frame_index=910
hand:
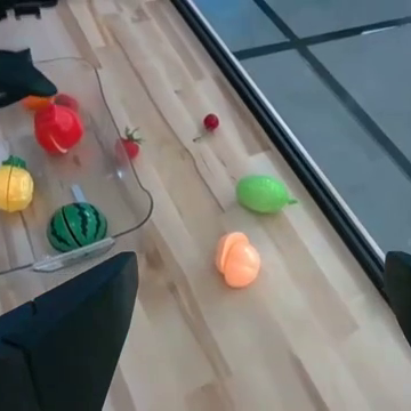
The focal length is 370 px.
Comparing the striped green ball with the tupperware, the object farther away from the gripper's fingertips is the tupperware.
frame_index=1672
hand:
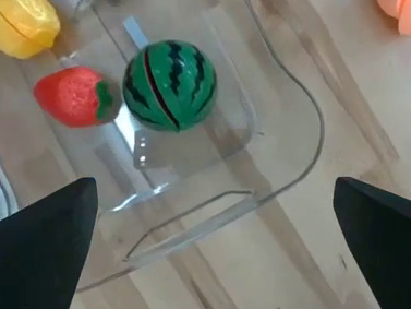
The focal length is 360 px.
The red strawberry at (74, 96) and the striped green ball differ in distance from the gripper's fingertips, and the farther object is the red strawberry.
